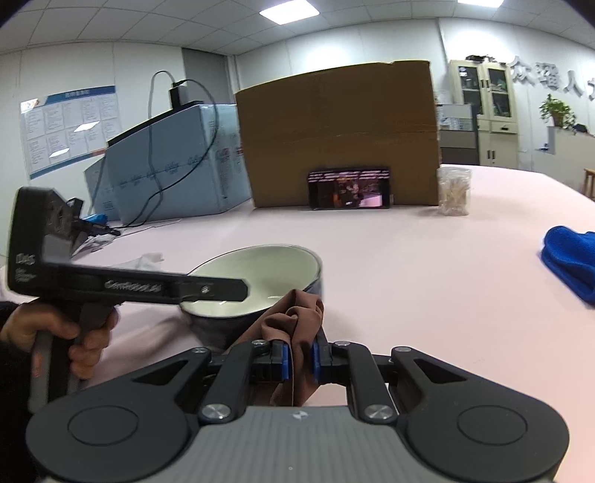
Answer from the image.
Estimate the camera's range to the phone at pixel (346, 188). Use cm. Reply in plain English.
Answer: The phone at pixel (346, 188) lies at roughly 52.8cm from the camera.
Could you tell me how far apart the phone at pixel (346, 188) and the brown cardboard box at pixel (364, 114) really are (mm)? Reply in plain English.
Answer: Going straight from the phone at pixel (346, 188) to the brown cardboard box at pixel (364, 114) covers 152mm.
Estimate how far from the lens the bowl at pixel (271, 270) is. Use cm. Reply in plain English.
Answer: The range from the camera to the bowl at pixel (271, 270) is 24.1cm.
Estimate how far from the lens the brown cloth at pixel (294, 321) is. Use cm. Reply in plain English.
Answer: From the lens, the brown cloth at pixel (294, 321) is about 12.4cm away.
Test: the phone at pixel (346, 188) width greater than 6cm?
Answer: yep
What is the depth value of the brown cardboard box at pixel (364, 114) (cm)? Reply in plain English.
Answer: The camera is separated from the brown cardboard box at pixel (364, 114) by 46.5cm.
